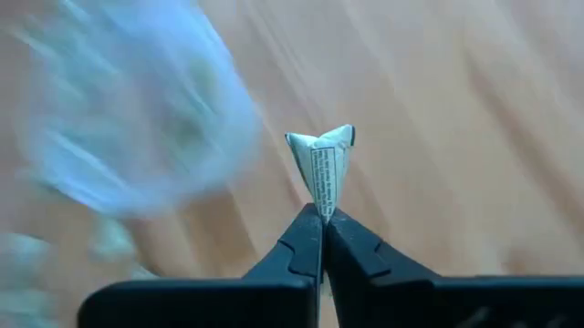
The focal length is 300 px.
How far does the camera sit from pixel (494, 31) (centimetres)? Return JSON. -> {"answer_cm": 19.9}
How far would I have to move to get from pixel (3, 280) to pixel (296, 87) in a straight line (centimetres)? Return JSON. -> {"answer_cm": 30.4}
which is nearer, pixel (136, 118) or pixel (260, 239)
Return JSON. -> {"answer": "pixel (260, 239)"}
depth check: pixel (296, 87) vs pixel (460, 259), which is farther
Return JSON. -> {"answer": "pixel (296, 87)"}
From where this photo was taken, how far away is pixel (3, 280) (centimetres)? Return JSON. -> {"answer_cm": 25.8}
